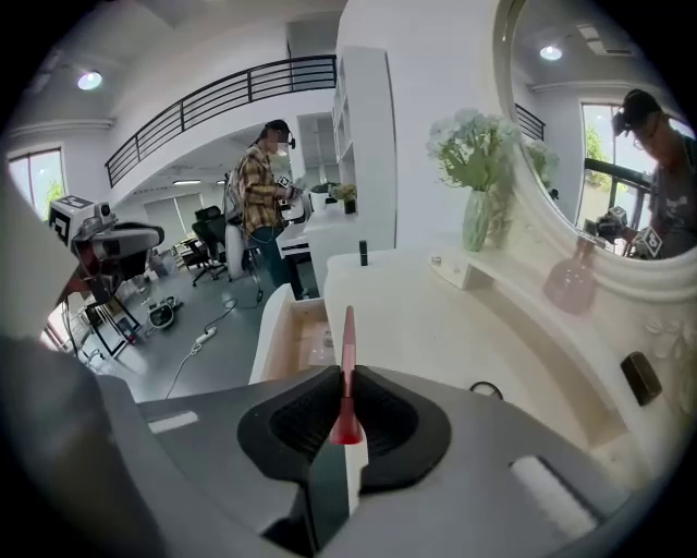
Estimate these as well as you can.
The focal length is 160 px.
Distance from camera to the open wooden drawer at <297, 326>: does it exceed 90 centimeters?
No.
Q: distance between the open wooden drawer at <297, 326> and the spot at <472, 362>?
Estimated: 43.5 centimeters.
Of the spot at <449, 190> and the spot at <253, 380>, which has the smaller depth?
The spot at <253, 380>, I think.
